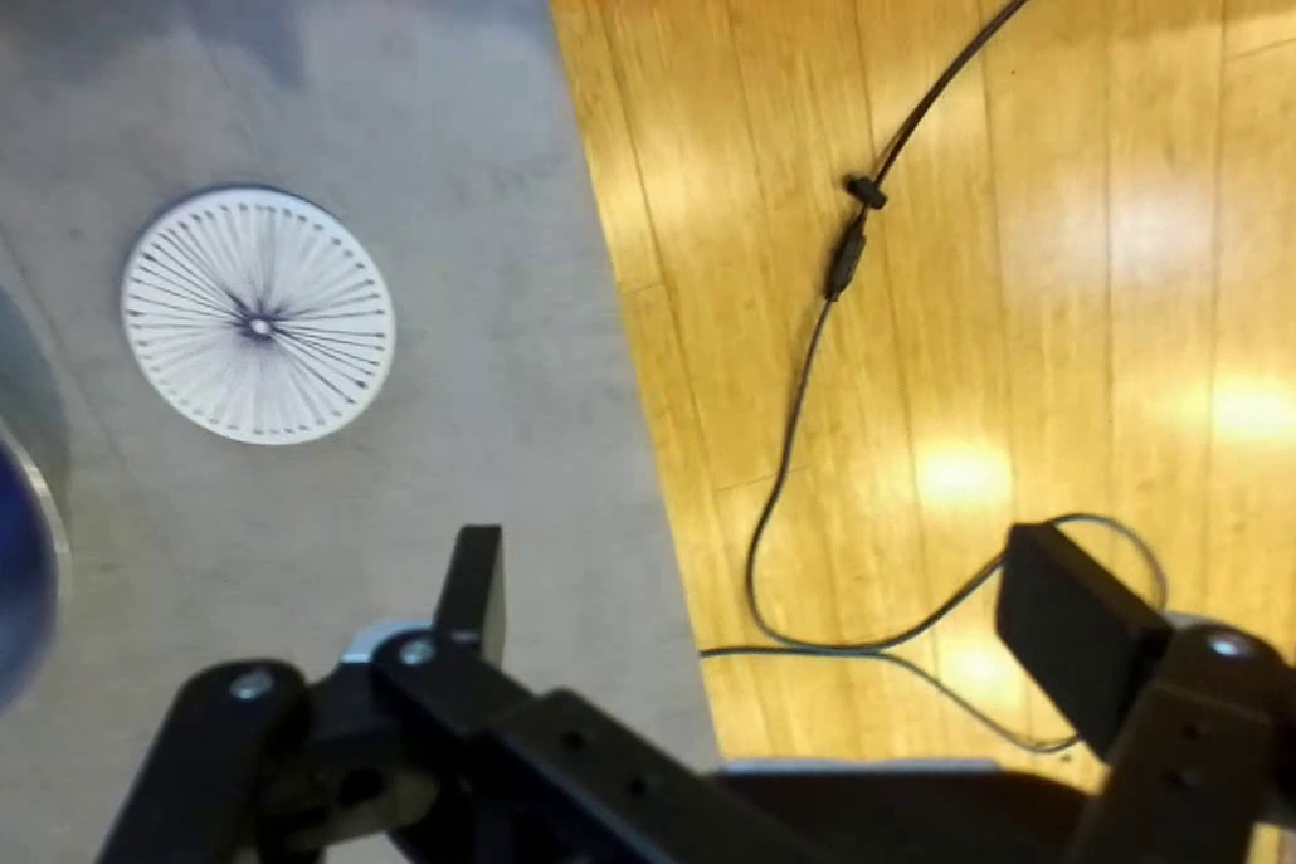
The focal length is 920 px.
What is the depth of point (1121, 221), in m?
1.256
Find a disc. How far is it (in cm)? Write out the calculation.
Location: (256, 310)
Endpoints: (158, 217), (357, 416)
Size in the image = sqrt((357 - 158)^2 + (416 - 217)^2) = 281 px
Physical size: about 10.5 cm
Depth = focal length * physical size / size in the image = 920 * 10.5 / 281 = 34.4 cm
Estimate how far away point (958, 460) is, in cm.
140.0
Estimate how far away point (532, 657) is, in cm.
45.1
